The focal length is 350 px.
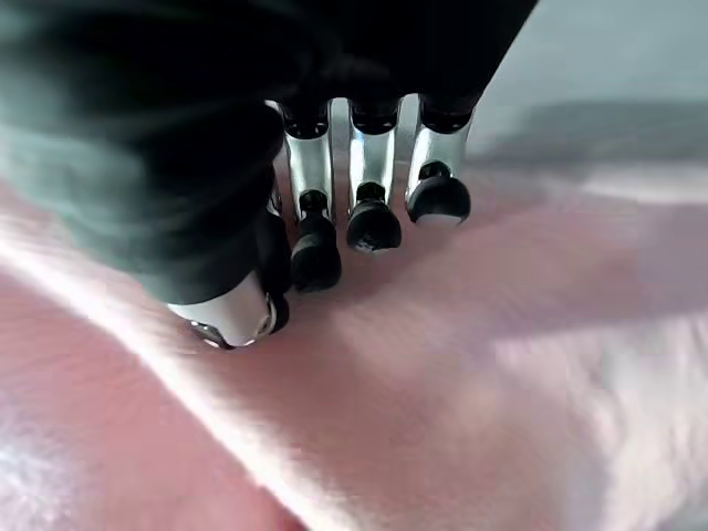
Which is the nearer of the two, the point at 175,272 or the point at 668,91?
the point at 175,272

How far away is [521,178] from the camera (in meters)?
0.180

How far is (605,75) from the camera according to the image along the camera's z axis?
0.174m

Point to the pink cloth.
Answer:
(465, 376)

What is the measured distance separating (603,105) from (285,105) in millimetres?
171

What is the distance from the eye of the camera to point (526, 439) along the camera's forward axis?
14.0 centimetres

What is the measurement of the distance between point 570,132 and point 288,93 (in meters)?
0.178

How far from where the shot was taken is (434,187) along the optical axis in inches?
4.94

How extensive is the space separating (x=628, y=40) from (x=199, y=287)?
0.231 metres

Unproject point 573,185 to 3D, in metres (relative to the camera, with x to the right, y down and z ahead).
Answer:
(0.122, -0.050, 0.179)

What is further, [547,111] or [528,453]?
[547,111]

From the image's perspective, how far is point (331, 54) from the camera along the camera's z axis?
71mm

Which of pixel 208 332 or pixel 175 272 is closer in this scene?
pixel 175 272

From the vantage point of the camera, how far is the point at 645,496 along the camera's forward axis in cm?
15.2

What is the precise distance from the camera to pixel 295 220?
0.131 metres

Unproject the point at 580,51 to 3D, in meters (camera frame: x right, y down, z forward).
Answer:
(0.121, -0.115, 0.172)

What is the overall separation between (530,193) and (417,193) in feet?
0.285

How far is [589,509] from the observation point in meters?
0.141
